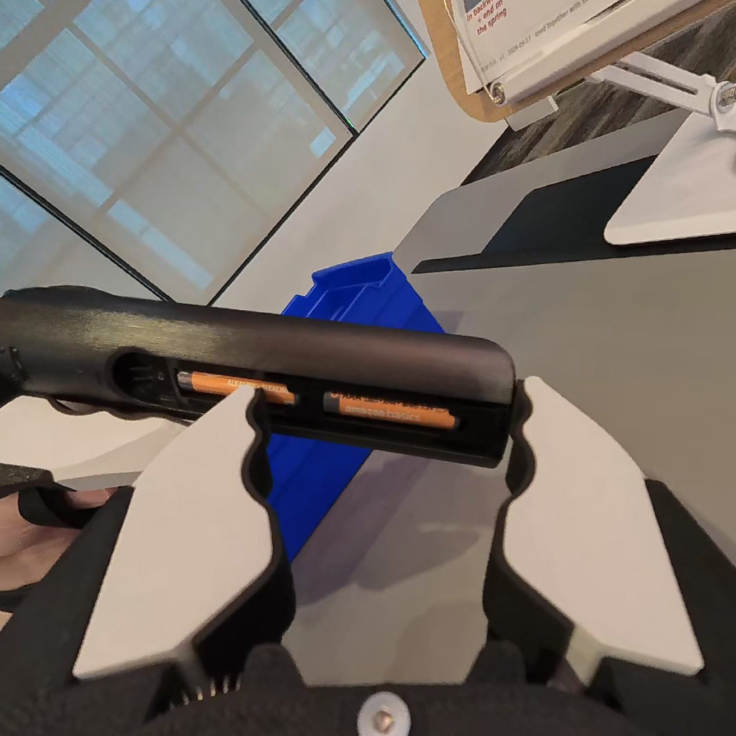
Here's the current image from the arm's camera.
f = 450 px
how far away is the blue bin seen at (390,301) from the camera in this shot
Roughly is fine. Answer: 39 cm
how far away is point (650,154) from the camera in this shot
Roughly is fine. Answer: 39 cm
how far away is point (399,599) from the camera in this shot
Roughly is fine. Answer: 27 cm
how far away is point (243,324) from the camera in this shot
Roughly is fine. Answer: 14 cm
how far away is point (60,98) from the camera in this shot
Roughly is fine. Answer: 247 cm
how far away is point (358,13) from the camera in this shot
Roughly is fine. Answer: 296 cm
